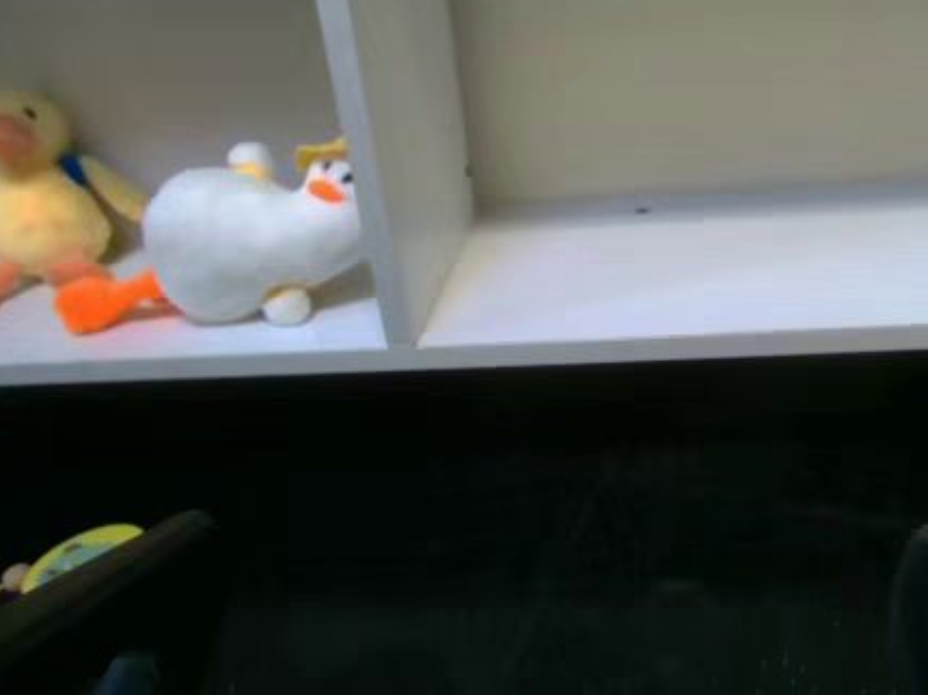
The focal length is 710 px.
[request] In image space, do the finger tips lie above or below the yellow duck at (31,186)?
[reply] Below.
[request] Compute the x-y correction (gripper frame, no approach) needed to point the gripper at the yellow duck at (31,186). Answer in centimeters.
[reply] 31.4 centimeters to the left, 5.5 centimeters down.
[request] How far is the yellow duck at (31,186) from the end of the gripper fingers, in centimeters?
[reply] 44.7 centimeters.
